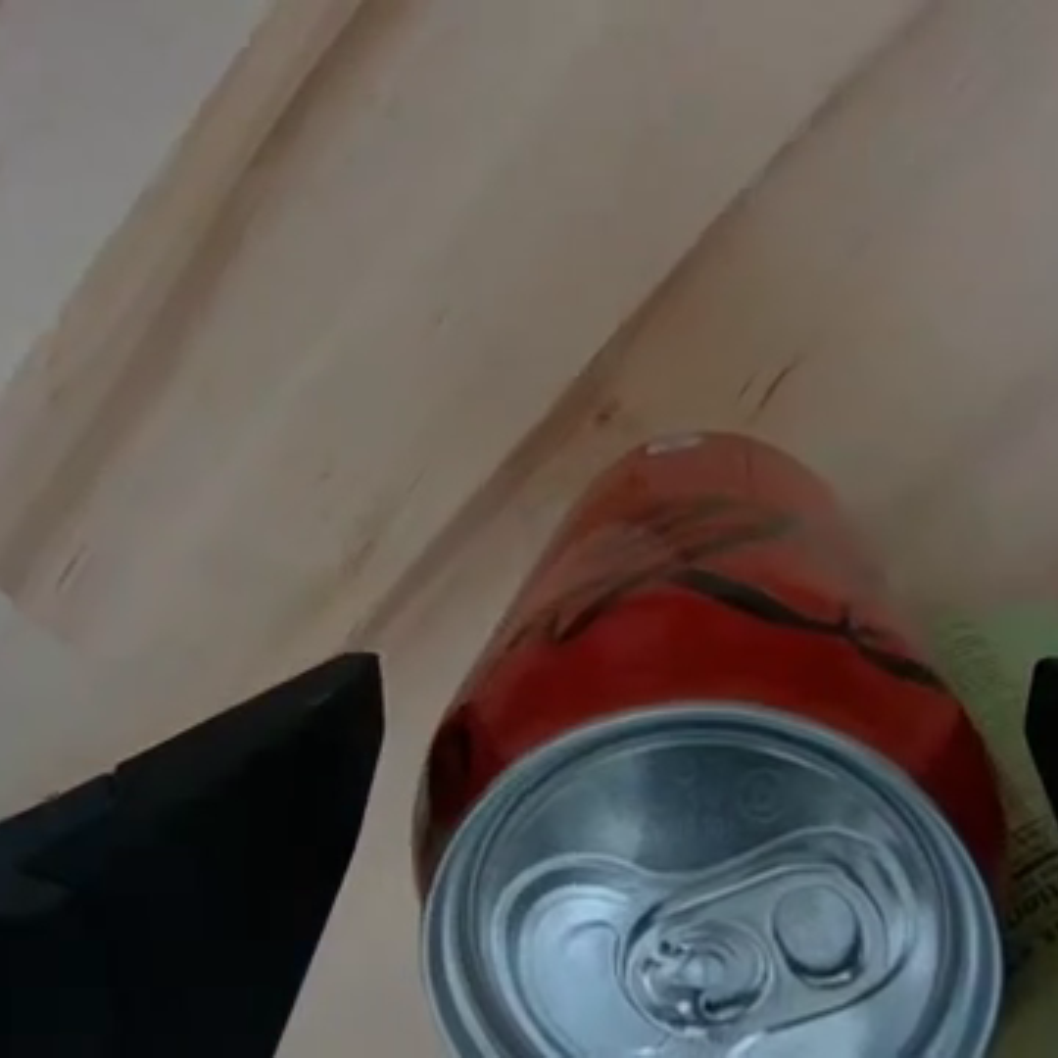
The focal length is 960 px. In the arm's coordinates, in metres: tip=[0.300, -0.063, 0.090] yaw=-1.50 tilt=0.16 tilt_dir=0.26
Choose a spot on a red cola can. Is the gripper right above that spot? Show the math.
Red cola can: at (709, 853)
Where the gripper would land: (716, 704)
Gap right in the image ≈ -0.001 m
Gap up in the image ≈ -0.006 m
Image right, in the arm's axes = (cos(yaw), sin(yaw)) = (cos(-1.50), sin(-1.50)) = (0.071, -0.997)
Image up, in the arm's axes = (-sin(yaw), cos(yaw)) = (0.997, 0.071)
Move = gap right * image right + gap up * image up = -0.001 * (0.071, -0.997) + (-0.006) * (0.997, 0.071) = (-0.006, 0.001) m
New position = tip + move = (0.300, -0.063) + (-0.006, 0.001) = (0.294, -0.062) m
Distance to move = sqrt((-0.006)^2 + 0.001^2) = 0.006 m
Lined up (within 0.02 m)? 0.006 < 0.02, so yes
